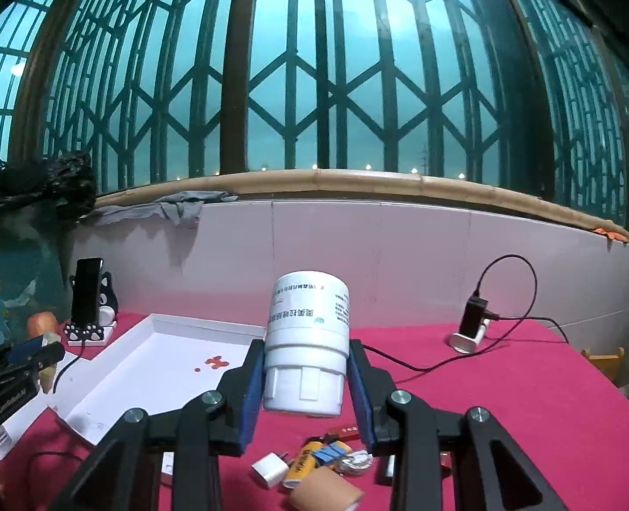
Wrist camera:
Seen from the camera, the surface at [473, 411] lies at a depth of 2.5 in.
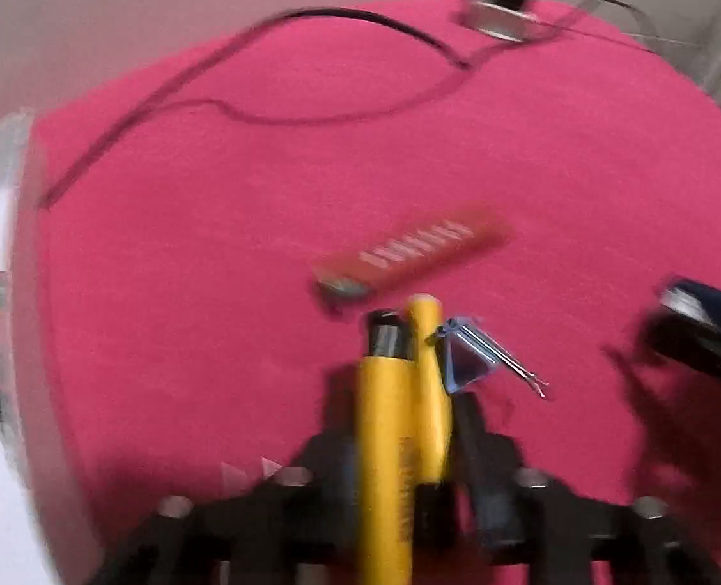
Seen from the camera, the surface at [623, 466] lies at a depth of 5.0 in.
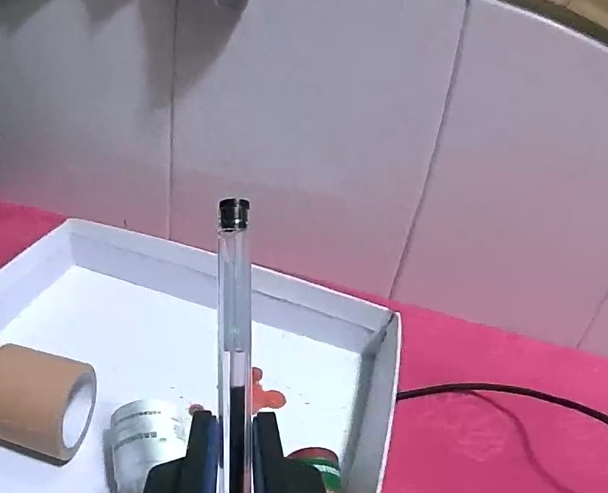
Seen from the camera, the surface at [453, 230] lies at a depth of 13.6 in.
